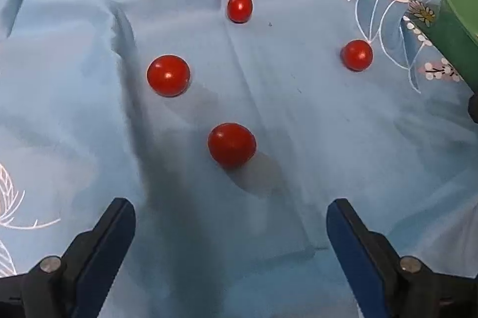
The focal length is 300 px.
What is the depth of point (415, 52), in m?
0.251
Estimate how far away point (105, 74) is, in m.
0.201
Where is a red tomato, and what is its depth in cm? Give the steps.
Location: (230, 142)
Edges: (214, 127), (248, 161)
Apparent size = sqrt((248 - 214)**2 + (161 - 127)**2) = 48 px
Actual size ~ 3.0 cm
Distance = focal length * actual size / apparent size = 300 * 3.0 / 48 = 18.8 cm
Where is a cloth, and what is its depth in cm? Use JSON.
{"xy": [230, 305], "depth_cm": 14.4}
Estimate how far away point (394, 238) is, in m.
0.160
